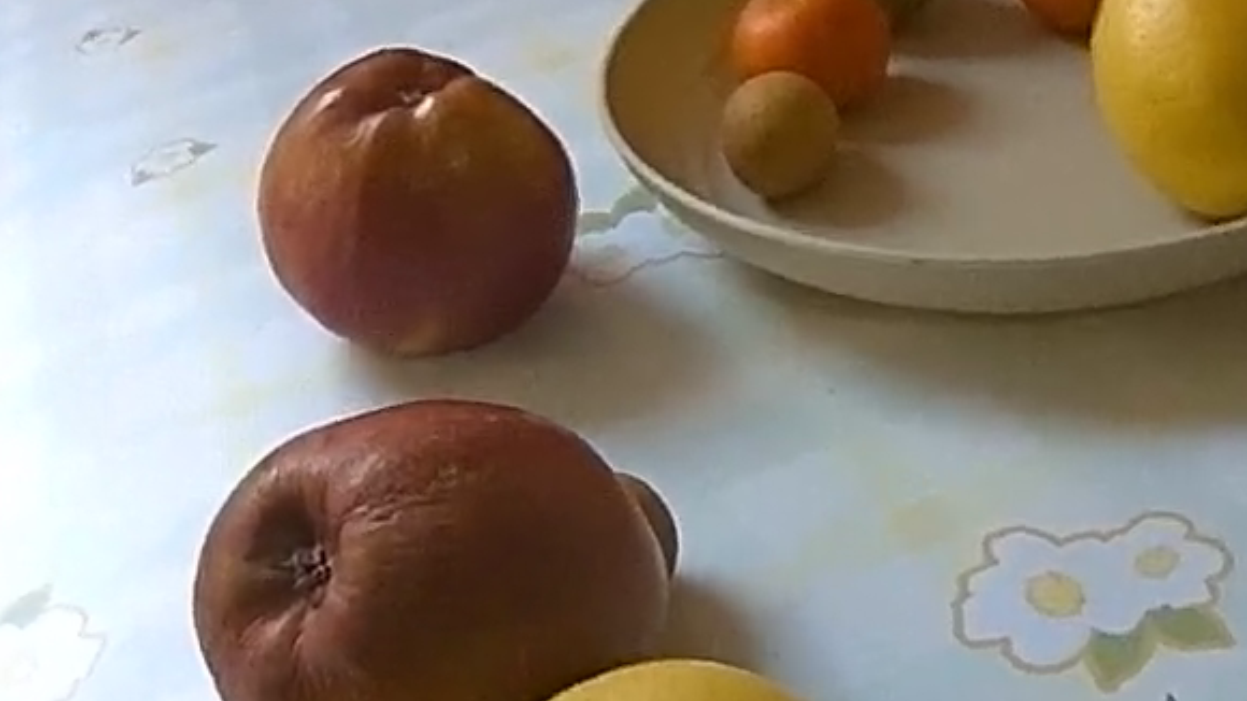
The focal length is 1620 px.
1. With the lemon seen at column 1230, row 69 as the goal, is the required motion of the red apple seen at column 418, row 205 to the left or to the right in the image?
right
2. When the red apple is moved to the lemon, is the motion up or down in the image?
up
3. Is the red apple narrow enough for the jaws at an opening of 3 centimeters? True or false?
false
